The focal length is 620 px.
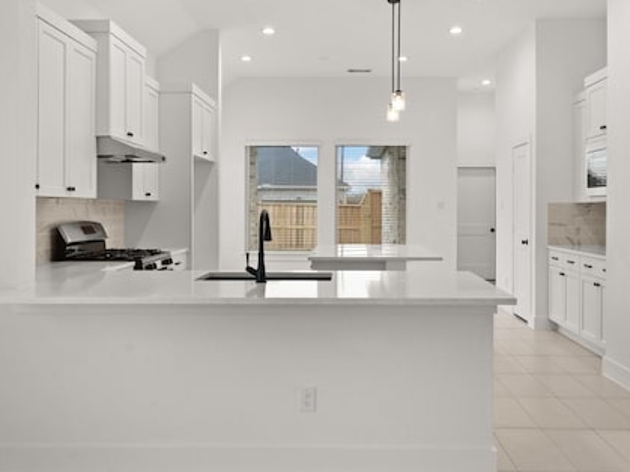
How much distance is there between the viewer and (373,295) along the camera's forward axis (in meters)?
2.54

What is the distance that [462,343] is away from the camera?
279 cm

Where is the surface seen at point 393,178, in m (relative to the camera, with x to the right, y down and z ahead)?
(1.15, -0.85, 9.00)

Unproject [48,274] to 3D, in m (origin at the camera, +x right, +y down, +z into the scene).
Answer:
(-1.51, 0.21, 3.61)

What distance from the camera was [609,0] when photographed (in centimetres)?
438

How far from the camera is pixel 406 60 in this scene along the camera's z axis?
7.85 m

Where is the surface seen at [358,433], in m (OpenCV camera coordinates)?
(0.20, 0.88, 2.83)

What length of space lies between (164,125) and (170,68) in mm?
1168

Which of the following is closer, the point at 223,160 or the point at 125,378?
the point at 125,378

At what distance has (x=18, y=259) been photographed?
9.48ft

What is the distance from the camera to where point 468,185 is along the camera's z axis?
33.7ft

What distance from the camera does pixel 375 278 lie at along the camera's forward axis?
3.06 m

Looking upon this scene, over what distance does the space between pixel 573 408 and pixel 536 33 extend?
12.9 ft

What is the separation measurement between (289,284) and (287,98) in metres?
6.42

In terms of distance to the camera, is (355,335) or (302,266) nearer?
(355,335)

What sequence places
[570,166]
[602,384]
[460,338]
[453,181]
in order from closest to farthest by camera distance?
[460,338] < [602,384] < [570,166] < [453,181]

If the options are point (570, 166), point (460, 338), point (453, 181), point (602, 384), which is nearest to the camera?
point (460, 338)

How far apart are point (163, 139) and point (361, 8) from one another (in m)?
2.23

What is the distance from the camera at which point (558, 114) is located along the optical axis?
612 centimetres

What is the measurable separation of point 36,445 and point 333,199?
6366 mm

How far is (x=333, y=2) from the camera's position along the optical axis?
18.5ft

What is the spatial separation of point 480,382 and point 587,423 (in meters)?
1.17

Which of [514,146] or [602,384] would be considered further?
[514,146]
